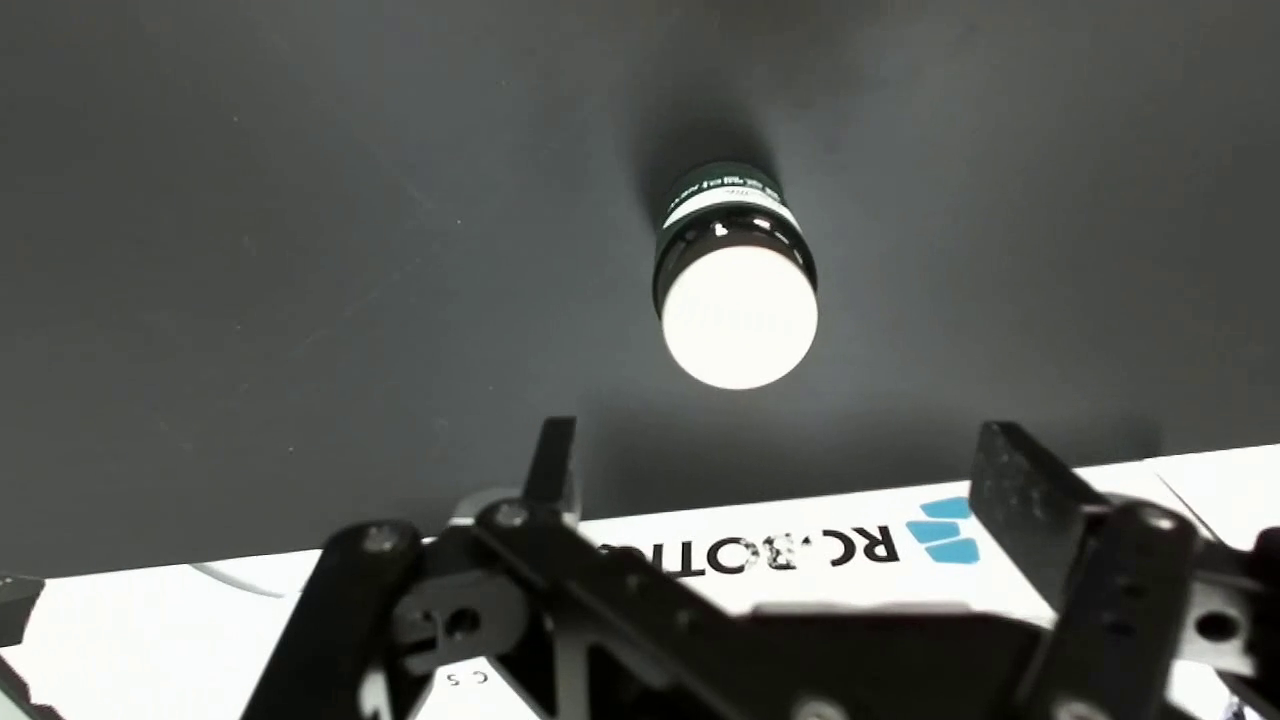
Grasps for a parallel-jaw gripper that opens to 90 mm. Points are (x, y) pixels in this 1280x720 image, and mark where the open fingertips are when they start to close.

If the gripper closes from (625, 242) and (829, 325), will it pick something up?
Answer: Yes

